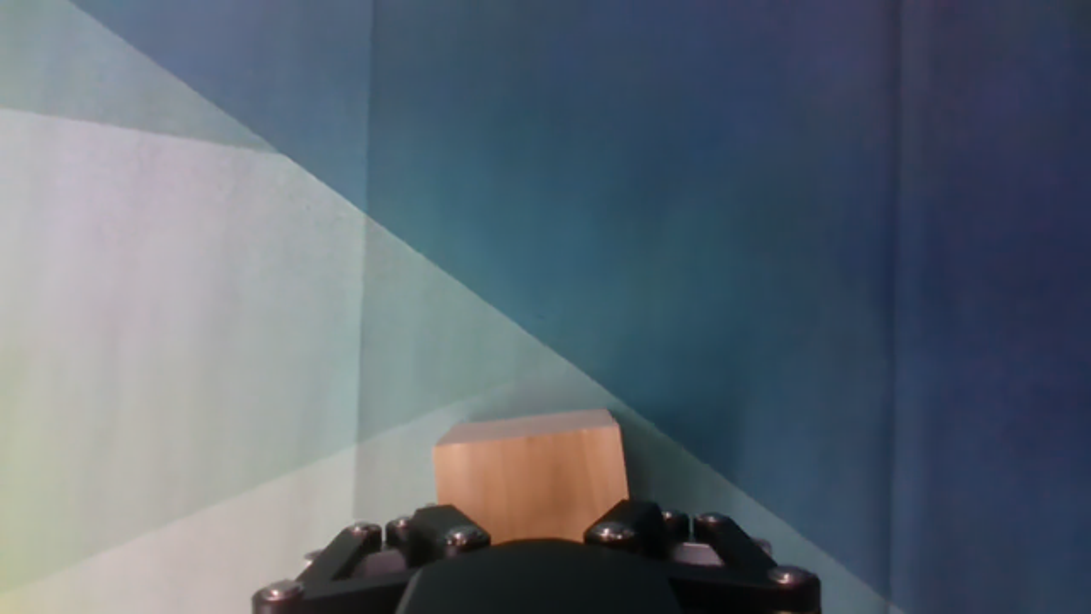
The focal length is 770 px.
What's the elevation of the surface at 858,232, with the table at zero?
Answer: 0.0 cm
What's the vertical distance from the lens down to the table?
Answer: 29.6 cm
